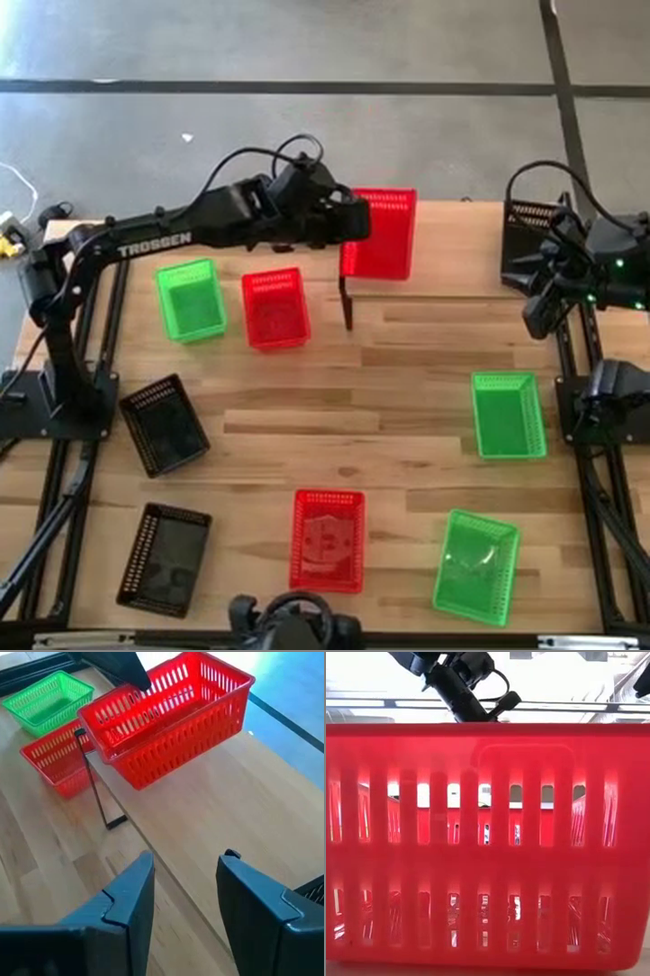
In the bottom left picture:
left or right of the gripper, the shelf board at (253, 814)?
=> right
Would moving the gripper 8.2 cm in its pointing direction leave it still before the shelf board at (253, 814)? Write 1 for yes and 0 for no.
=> 1
